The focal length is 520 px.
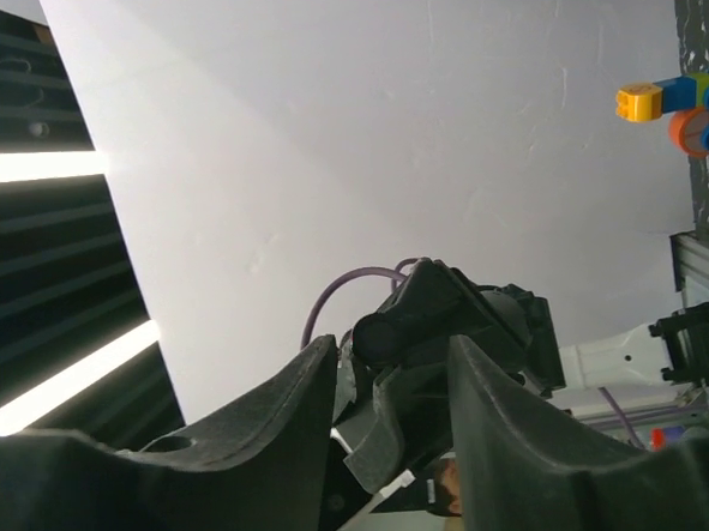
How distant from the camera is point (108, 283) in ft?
8.56

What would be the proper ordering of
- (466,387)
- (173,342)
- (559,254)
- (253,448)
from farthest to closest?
(173,342), (559,254), (466,387), (253,448)

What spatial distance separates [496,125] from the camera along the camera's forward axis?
801 millimetres

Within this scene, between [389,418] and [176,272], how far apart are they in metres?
0.84

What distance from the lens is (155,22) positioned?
862mm

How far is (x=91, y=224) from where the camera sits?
99.86 inches

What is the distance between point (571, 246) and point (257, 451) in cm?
85.0

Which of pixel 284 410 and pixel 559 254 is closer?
pixel 284 410

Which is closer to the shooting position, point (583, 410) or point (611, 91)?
point (611, 91)

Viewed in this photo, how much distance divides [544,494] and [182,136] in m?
0.94

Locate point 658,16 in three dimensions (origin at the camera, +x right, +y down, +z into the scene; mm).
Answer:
(437, -360, 713)

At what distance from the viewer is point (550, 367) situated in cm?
35.5

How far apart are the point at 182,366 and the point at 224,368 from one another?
87 mm

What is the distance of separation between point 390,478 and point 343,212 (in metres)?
0.67

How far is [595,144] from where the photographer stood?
77.9 centimetres

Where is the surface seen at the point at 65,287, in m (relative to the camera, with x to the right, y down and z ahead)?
(-1.275, 0.098, 2.397)

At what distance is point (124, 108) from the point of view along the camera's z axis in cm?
91.3

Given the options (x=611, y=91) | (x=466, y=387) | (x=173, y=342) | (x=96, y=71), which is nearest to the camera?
(x=466, y=387)

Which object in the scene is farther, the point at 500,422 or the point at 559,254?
the point at 559,254

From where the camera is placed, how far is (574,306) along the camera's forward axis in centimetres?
85.4

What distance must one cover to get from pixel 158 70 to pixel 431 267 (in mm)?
814

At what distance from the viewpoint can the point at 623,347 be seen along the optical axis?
534mm

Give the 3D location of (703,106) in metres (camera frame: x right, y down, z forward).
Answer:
(0.410, -0.188, 0.575)
